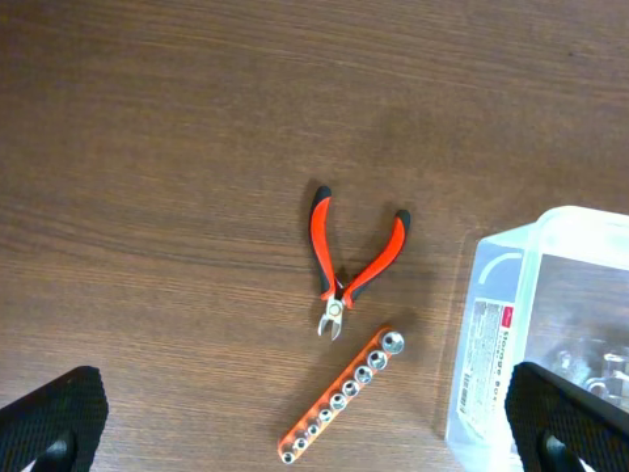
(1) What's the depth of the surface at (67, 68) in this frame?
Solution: 12.6 in
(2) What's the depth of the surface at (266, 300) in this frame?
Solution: 12.5 in
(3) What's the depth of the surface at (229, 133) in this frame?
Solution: 12.8 in
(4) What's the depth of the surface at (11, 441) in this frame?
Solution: 2.6 in
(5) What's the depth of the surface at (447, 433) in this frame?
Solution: 12.6 in
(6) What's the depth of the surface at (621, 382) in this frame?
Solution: 13.0 in
